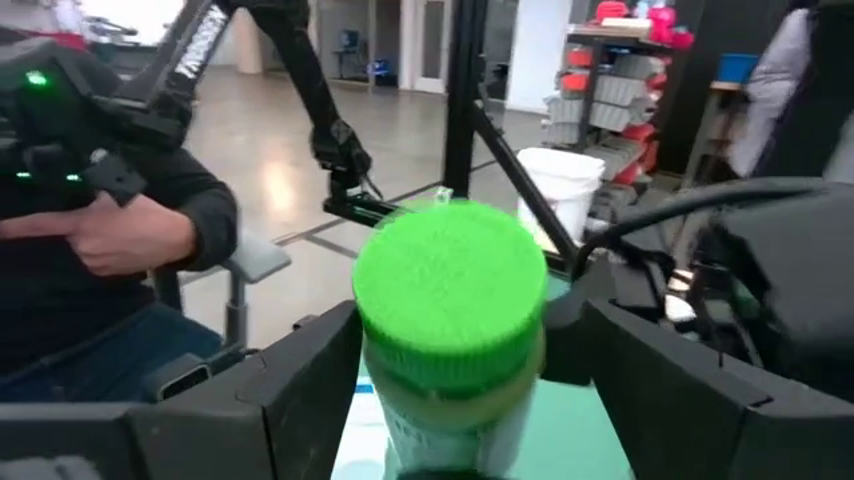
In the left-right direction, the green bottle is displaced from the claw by 0.6cm to the left.
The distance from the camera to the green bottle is 9.4cm.
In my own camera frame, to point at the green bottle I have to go up.
